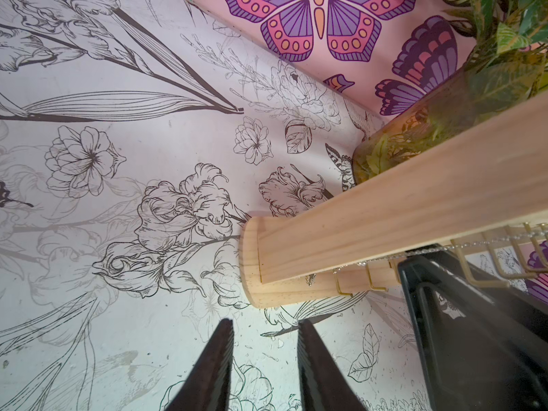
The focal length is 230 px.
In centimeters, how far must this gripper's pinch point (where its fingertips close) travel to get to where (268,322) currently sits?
15.4

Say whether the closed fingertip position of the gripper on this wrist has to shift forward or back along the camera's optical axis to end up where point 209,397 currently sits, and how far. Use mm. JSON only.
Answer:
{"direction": "back", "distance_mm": 37}

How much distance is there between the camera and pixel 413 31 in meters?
0.346

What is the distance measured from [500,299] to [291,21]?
377mm

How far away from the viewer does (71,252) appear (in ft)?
0.574

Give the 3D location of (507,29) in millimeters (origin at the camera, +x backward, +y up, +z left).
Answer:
(-194, 136, -193)

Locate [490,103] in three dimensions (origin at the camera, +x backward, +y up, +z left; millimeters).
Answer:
(-230, 93, -212)

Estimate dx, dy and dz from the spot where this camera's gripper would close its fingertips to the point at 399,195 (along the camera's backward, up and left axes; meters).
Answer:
(-0.024, 0.054, -0.067)

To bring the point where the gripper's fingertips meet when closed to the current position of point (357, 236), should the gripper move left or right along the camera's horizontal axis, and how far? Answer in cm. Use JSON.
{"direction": "right", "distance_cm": 5.3}

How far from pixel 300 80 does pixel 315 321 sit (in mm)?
336

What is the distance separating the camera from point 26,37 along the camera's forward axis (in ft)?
0.654

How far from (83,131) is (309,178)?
252 millimetres

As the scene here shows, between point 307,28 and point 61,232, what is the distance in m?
0.383

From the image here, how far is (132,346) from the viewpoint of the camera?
0.178 meters

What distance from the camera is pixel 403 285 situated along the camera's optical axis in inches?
5.93

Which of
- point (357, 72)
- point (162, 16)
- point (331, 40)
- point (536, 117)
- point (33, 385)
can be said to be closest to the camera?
point (536, 117)

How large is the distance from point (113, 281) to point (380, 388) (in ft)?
1.020

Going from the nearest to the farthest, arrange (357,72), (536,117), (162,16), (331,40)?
1. (536,117)
2. (162,16)
3. (331,40)
4. (357,72)

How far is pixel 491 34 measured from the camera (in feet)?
0.781

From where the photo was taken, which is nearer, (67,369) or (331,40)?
(67,369)

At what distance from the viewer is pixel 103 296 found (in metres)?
0.178

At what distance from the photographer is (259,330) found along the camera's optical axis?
0.230 metres

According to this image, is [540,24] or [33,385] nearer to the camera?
[33,385]

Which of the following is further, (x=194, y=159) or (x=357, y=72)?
(x=357, y=72)

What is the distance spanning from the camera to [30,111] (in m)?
0.186

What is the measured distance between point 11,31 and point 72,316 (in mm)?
240

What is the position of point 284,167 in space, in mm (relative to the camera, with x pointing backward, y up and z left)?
(-305, 47, -12)
